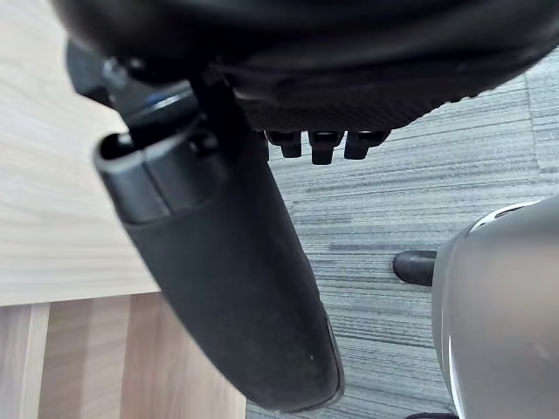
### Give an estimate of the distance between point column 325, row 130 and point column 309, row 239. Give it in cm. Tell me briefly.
approx 56.8 cm

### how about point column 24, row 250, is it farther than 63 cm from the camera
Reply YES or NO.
NO

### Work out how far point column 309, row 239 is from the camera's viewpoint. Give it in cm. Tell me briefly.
Depth: 64.0 cm.

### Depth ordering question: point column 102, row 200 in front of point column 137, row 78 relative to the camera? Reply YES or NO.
NO

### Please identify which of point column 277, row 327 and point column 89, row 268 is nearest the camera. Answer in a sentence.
Point column 277, row 327 is nearer the lens.

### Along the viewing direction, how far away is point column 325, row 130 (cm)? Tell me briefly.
Roughly 8.1 cm from the viewpoint.

